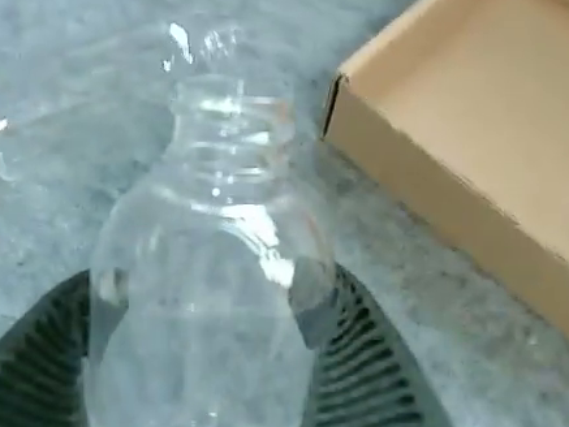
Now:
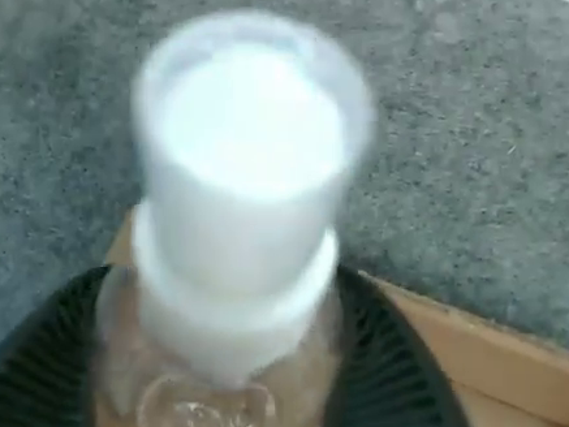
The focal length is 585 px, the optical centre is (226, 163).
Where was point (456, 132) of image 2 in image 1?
out of view
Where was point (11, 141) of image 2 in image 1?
out of view
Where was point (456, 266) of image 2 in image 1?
out of view
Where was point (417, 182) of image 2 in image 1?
out of view
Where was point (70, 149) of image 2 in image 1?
out of view
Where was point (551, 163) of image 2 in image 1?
out of view
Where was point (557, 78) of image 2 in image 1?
out of view
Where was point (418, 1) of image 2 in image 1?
out of view
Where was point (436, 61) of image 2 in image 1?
out of view
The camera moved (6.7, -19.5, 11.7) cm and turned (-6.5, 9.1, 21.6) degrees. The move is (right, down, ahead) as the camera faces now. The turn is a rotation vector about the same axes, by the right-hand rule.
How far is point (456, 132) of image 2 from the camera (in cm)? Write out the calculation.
In image 1: out of view, so can't triangulate
Estimated depth ≈ 19.9 cm
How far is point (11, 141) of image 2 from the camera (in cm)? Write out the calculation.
In image 1: out of view, so can't triangulate
Estimated depth ≈ 20.2 cm
